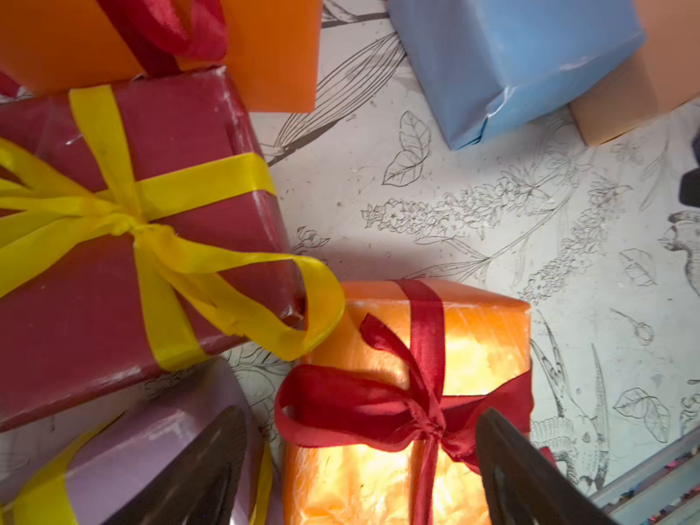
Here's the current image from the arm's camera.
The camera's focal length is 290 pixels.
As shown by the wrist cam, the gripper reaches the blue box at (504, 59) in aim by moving up.
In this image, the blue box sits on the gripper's right.
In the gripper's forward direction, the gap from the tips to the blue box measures 154 mm.
